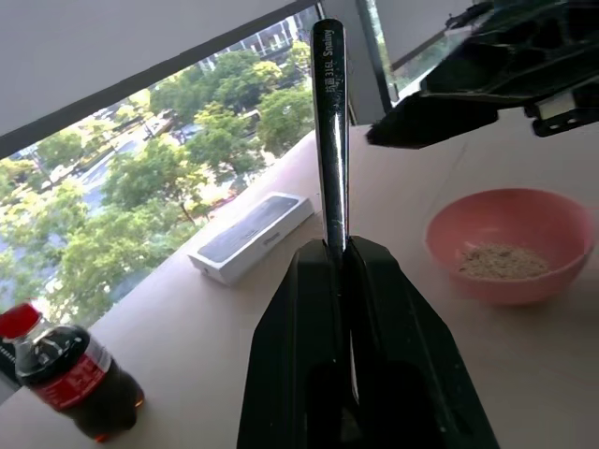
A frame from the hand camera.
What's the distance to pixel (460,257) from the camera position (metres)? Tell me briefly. 0.341 m or so.
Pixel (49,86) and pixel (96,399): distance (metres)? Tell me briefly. ~0.411 m
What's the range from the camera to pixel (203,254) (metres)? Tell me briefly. Its depth is about 0.479 m.
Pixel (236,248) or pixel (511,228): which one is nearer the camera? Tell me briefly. Pixel (511,228) is the nearer one.
